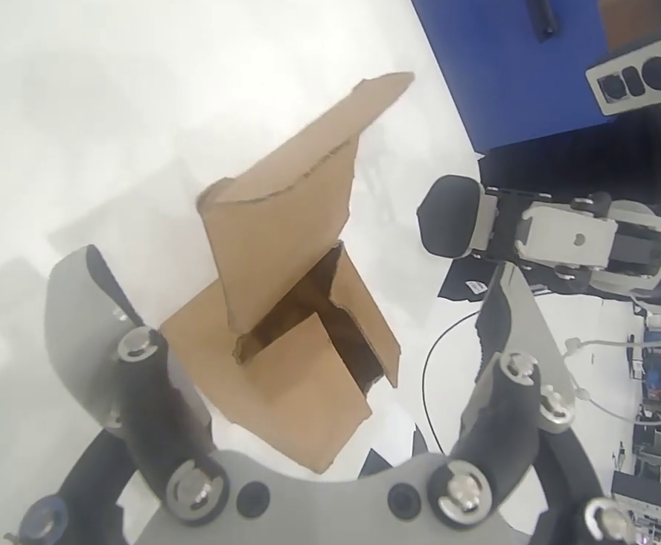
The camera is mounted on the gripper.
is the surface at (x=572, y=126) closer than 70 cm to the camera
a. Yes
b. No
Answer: a
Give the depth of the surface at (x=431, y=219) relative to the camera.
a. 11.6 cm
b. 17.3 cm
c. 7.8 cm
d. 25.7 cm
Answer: d
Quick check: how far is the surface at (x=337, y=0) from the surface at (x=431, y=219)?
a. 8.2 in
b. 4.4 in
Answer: a
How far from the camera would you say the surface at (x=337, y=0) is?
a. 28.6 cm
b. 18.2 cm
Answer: a
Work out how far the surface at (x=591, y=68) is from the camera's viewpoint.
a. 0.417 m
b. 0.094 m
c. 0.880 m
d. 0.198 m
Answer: d
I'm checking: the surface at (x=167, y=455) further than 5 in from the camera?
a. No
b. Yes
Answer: a
